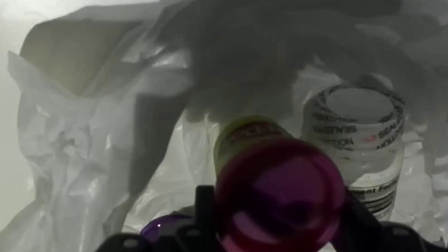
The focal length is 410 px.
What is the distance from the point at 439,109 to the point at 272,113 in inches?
2.88

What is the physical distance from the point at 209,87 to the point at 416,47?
8.9 cm

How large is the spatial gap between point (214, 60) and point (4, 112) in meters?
0.107

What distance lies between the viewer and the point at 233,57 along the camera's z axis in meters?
0.185

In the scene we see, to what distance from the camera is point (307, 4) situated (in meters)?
0.183

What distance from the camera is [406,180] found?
24.5 centimetres

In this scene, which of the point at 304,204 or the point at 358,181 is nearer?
the point at 304,204

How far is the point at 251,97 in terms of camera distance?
20.2 cm

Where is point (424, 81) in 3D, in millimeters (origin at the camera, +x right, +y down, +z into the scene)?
(84, -18, 179)

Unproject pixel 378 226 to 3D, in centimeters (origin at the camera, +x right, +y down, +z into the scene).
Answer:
(4.9, 3.2, 13.2)

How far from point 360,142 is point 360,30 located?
4.9 cm

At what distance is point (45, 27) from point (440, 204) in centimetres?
20.7

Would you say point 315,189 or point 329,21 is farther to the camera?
point 329,21

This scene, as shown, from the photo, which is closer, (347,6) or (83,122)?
(83,122)

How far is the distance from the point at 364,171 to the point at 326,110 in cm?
3.2

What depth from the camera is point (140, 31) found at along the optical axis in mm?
180

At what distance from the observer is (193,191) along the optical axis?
0.233 m

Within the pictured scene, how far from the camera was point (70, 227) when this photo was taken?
0.508 ft

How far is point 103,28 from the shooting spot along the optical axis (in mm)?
183

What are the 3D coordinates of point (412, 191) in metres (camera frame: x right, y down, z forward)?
(0.112, 0.040, 0.249)

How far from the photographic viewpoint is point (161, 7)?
18.3 centimetres
